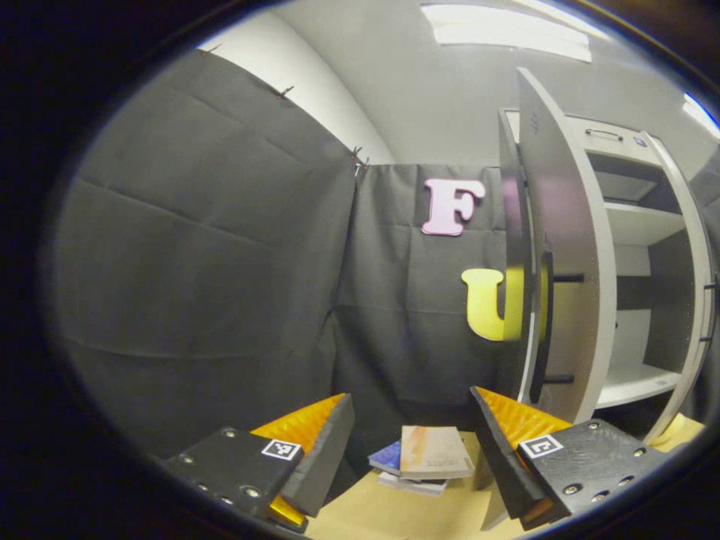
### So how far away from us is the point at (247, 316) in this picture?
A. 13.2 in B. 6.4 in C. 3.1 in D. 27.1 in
D.

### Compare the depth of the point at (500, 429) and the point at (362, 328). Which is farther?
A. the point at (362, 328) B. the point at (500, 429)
A.

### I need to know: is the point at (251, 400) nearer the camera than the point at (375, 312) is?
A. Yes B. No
A.

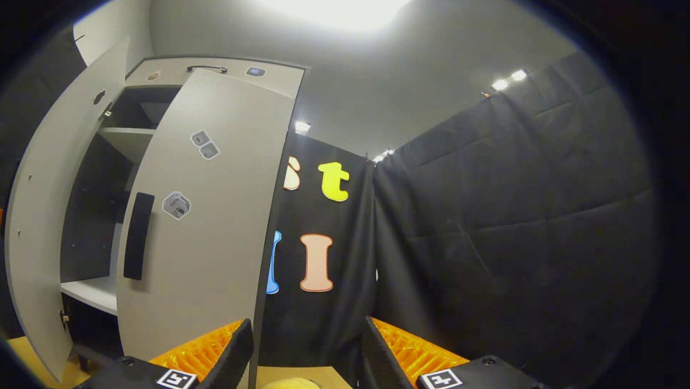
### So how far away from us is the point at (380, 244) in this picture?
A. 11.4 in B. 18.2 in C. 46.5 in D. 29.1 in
C.

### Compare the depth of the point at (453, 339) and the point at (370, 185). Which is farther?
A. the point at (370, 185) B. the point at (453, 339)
A.

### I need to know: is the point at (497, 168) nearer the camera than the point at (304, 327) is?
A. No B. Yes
B.

